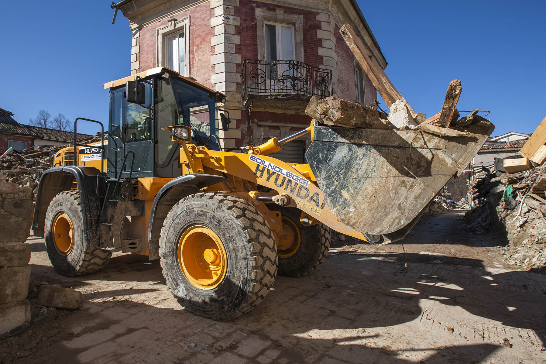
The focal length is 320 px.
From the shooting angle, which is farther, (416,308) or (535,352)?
(416,308)

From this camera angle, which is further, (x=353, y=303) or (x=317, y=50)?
(x=317, y=50)

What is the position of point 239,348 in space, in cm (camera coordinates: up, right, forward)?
(-144, -28, 277)

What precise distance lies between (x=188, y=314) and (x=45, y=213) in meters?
4.12

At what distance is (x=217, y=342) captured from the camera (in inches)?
113

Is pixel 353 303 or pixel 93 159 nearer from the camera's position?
pixel 353 303

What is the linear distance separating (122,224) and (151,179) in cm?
77

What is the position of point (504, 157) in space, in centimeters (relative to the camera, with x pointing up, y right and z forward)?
(77, 729, 993)

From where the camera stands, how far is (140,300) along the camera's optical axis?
12.9ft

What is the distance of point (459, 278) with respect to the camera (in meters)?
4.92

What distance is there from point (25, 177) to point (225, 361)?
15184 mm

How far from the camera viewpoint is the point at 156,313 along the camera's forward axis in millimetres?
3535

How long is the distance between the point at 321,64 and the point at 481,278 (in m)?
9.07

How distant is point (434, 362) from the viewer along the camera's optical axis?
2.55 meters

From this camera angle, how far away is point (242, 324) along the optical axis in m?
3.22

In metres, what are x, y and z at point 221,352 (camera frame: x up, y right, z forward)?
(-1.43, -0.43, 2.71)

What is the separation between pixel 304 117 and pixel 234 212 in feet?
28.8

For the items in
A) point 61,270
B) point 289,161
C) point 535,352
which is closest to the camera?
point 535,352

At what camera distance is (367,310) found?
3.60 metres

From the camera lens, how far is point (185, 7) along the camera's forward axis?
11706 mm

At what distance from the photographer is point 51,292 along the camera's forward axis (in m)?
3.45

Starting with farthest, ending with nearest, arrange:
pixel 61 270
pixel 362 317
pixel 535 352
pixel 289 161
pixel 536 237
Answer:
1. pixel 289 161
2. pixel 536 237
3. pixel 61 270
4. pixel 362 317
5. pixel 535 352

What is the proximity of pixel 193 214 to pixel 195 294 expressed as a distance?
0.83m
